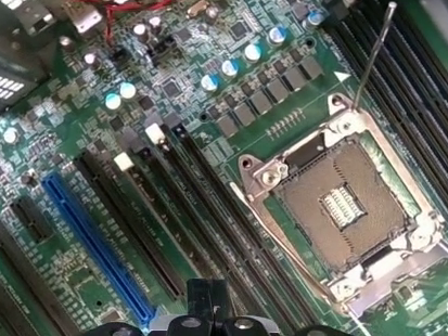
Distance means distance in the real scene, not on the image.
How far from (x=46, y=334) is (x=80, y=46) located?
154mm

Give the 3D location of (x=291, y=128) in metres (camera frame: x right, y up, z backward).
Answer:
(0.034, 0.021, -0.227)

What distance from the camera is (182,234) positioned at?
222mm

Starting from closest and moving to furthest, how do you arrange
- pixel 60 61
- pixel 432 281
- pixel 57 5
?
pixel 57 5, pixel 60 61, pixel 432 281

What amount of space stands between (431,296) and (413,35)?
0.447ft

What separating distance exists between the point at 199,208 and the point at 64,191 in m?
0.069

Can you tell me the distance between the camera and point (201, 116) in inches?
8.76

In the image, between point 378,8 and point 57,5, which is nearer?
point 57,5

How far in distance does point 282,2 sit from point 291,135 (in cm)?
6.8

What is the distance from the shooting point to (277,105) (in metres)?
0.226

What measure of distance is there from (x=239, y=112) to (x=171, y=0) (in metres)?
0.067

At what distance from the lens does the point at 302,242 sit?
22.9 centimetres

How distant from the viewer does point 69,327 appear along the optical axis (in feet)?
0.715

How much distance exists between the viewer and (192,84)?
222 mm

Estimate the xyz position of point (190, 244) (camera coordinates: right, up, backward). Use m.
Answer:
(-0.018, -0.040, -0.223)

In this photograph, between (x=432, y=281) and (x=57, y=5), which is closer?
(x=57, y=5)

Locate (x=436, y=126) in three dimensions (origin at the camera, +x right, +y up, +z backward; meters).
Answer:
(0.109, 0.022, -0.233)

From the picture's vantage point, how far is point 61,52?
0.705 feet

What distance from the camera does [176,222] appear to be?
22.1 cm

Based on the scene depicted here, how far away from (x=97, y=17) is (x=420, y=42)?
163 mm

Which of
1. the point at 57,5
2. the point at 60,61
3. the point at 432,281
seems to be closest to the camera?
the point at 57,5

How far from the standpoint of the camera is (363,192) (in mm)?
230
